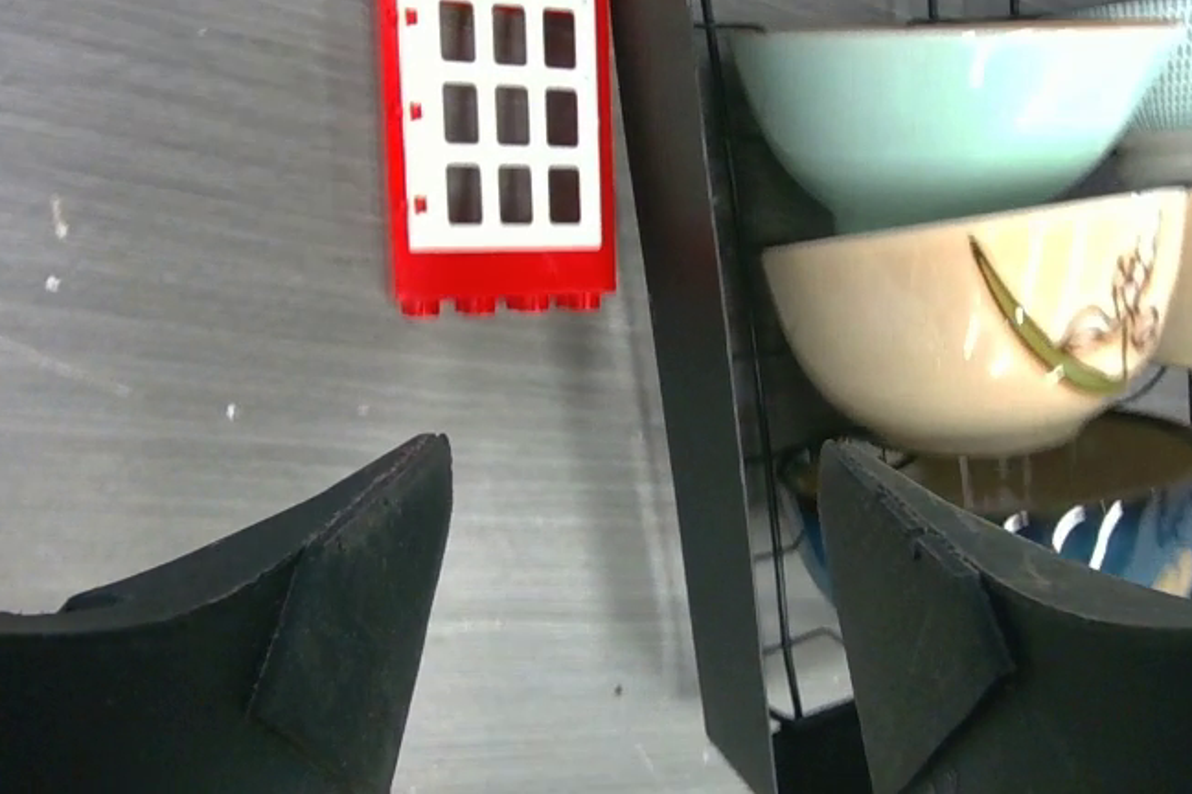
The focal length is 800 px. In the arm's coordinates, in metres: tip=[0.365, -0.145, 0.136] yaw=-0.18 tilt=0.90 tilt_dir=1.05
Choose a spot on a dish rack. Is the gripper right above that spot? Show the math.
Dish rack: at (712, 311)
Where the gripper would land: (495, 398)
Offset right in the picture: about 0.045 m
Offset up in the picture: about 0.027 m
Picture right, in the arm's axes = (cos(yaw), sin(yaw)) = (cos(-0.18), sin(-0.18)) = (0.984, -0.179)
Picture up, in the arm's axes = (-sin(yaw), cos(yaw)) = (0.179, 0.984)
Move = offset right * picture right + offset up * picture up = 0.045 * (0.984, -0.179) + 0.027 * (0.179, 0.984) = (0.049, 0.019) m
Goal = tip + move = (0.365, -0.145) + (0.049, 0.019) = (0.414, -0.126) m
Distance to move = sqrt(0.049^2 + 0.019^2) = 0.053 m
Lined up (within 0.02 m)? 0.053 >= 0.02, so no
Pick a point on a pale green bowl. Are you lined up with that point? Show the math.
Pale green bowl: at (929, 122)
Where the gripper would land: (495, 398)
Offset right in the picture: about 0.081 m
Offset up in the picture: about 0.072 m
Picture right, in the arm's axes = (cos(yaw), sin(yaw)) = (cos(-0.18), sin(-0.18)) = (0.984, -0.179)
Picture up, in the arm's axes = (-sin(yaw), cos(yaw)) = (0.179, 0.984)
Move = offset right * picture right + offset up * picture up = 0.081 * (0.984, -0.179) + 0.072 * (0.179, 0.984) = (0.093, 0.056) m
Goal = tip + move = (0.365, -0.145) + (0.093, 0.056) = (0.458, -0.089) m
Distance to move = sqrt(0.093^2 + 0.056^2) = 0.109 m
Lined up (within 0.02 m)? 0.109 >= 0.02, so no
